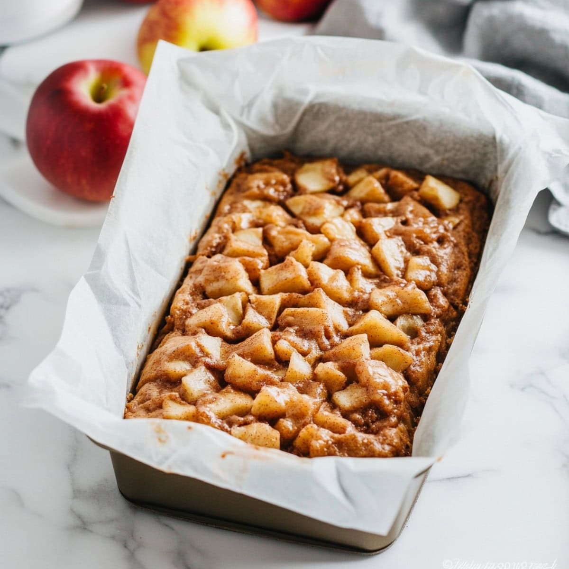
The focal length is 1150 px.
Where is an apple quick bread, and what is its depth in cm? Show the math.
Pixel: (318, 307)
Edges: (124, 415), (472, 188)
Apparent size = sqrt((472 - 124)^2 + (415 - 188)^2) = 415 px
Actual size: about 18.5 cm
Depth = focal length * actual size / apparent size = 1150 * 18.5 / 415 = 51.3 cm
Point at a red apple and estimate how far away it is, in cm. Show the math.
Pixel: (83, 125)
Edges: (65, 191), (103, 59)
Apparent size = sqrt((103 - 65)^2 + (191 - 59)^2) = 137 px
Actual size: about 7.1 cm
Depth = focal length * actual size / apparent size = 1150 * 7.1 / 137 = 59.6 cm
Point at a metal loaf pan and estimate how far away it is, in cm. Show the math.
Pixel: (244, 508)
Edges: (117, 483), (397, 535)
Apparent size = sqrt((397 - 117)^2 + (535 - 483)^2) = 285 px
Actual size: about 11.1 cm
Depth = focal length * actual size / apparent size = 1150 * 11.1 / 285 = 44.8 cm
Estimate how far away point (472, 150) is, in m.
0.576
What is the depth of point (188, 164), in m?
0.562
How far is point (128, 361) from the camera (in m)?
0.496
